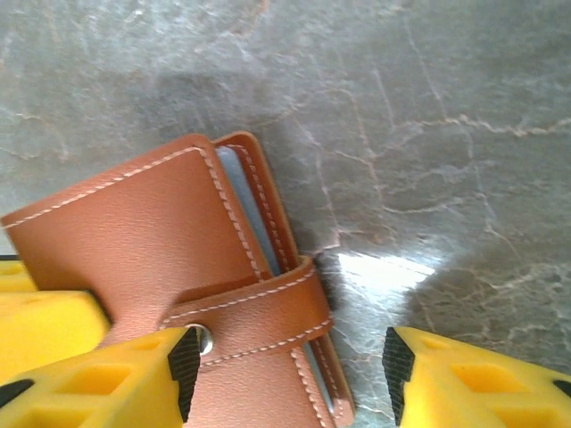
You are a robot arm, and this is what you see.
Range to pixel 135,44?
Close to 11.3 centimeters.
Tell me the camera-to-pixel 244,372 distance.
Close to 10.2 centimeters.
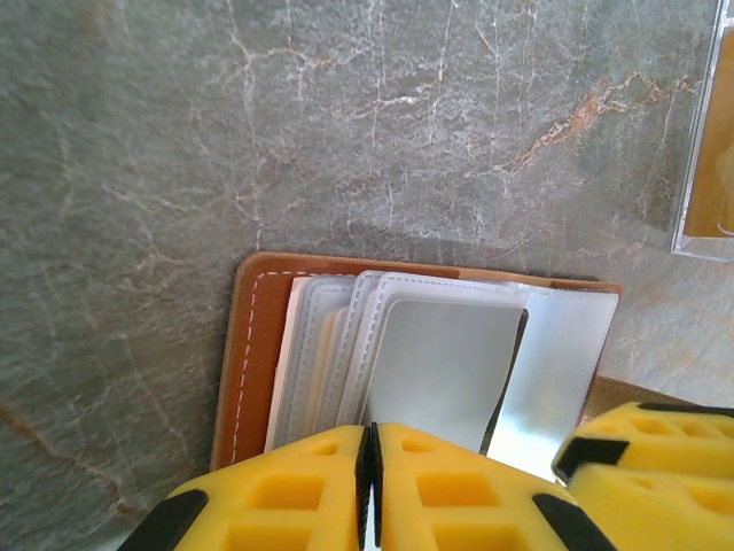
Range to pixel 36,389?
Close to 6.5 centimeters.
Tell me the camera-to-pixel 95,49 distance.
Close to 5.7 centimeters.
